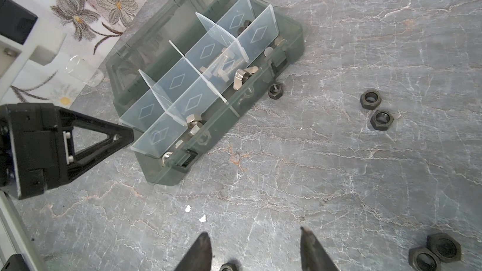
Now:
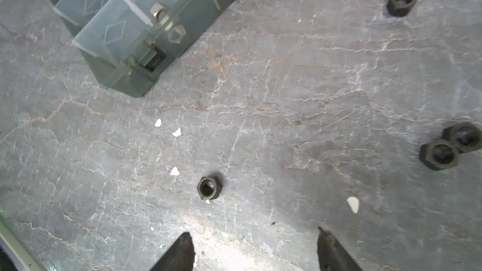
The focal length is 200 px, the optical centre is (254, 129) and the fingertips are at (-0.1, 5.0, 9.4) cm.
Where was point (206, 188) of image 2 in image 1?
out of view
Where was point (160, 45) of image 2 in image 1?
[193, 149]
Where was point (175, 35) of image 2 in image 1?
[203, 139]
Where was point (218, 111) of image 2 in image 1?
[236, 202]
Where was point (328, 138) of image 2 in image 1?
[328, 235]
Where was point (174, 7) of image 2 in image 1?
[206, 123]
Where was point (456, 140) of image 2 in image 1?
[436, 250]
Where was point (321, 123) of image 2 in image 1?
[322, 220]
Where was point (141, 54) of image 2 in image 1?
[179, 157]
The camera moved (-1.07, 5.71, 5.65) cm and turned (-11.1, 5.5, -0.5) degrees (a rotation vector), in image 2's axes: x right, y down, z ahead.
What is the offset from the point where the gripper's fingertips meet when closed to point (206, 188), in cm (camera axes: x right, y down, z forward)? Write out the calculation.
In image 1: out of view, so can't triangulate
Estimated depth ~ 20.3 cm
Right of the camera ~ -4.8 cm
Down from the camera ~ 5.6 cm
Offset = (right, down, depth) - fingertips = (-4.8, 5.6, 20.3) - (-0.1, 5.0, 9.4) = (-4.7, 0.6, 10.9) cm
If I closed now, would that point be between the fingertips? no
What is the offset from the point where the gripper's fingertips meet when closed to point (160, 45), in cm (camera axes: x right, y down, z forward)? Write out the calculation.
In image 1: (193, 149)
Lens distortion: small, but non-square pixels can throw off triangulation
Estimated depth ~ 21.7 cm
Right of the camera ~ -10.2 cm
Down from the camera ~ -8.6 cm
Offset = (right, down, depth) - fingertips = (-10.2, -8.6, 21.7) - (-0.1, 5.0, 9.4) = (-10.1, -13.6, 12.3) cm
If I closed now, would that point be between the fingertips? no
